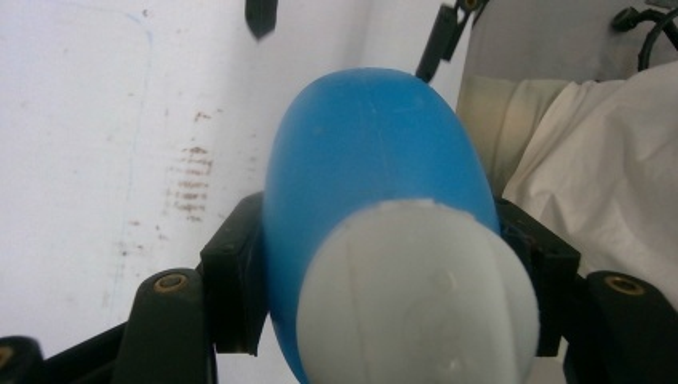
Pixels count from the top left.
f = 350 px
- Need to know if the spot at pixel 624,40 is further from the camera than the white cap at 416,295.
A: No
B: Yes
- B
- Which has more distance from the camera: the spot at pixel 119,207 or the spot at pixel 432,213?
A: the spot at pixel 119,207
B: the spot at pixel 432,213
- A
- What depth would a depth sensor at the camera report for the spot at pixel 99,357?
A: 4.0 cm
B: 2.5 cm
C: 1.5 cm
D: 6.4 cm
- D
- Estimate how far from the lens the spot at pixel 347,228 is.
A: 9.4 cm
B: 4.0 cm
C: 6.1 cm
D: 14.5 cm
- C
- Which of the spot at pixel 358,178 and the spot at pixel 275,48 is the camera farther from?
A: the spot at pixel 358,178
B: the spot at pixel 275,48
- B
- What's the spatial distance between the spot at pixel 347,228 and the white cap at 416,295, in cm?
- 1.6 cm
